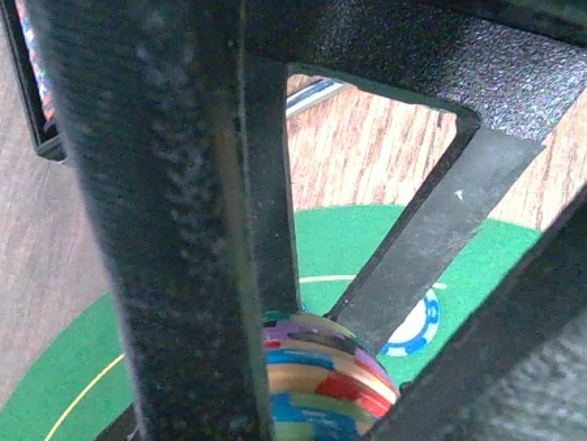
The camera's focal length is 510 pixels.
(1) is pixel (377, 85) behind pixel (73, 272) depth-wise
Return a boolean.
Solution: false
(2) Which of these is closer to the viewer: pixel (564, 377) or pixel (121, 437)? Tell me briefly.
Solution: Pixel (564, 377), it seems.
(3) What depth does the camera see pixel (451, 424) at? Tell me briefly.
Solution: It's about 1.6 inches away.
(4) how far away is pixel (318, 253) from the camera in this shot
Tell me briefly.
Solution: Pixel (318, 253) sits about 10.2 inches away.
(5) Give me the depth of pixel (307, 230). Tell me briefly.
Solution: Pixel (307, 230) sits about 10.4 inches away.
(6) Distance, pixel (121, 437) to pixel (73, 272)? Tell me briefly.
Solution: I get 9.8 inches.
(7) Now find how far pixel (564, 377) is from pixel (307, 230). Tell me briefly.
Solution: Close to 8.9 inches.
(8) Now find how far pixel (451, 424) is from pixel (377, 85). Tell me briefly.
Solution: Estimated: 2.1 inches.
